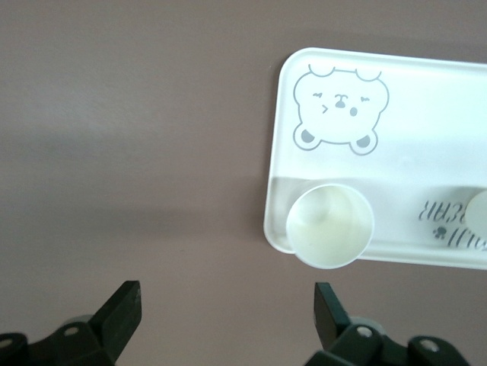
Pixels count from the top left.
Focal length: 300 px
gripper line-up move for the tray at column 391, row 127 ... 16.8 cm right and 11.2 cm up.
the tray at column 391, row 127 forward separation from the fingertips along the gripper's axis ... 16.5 cm.
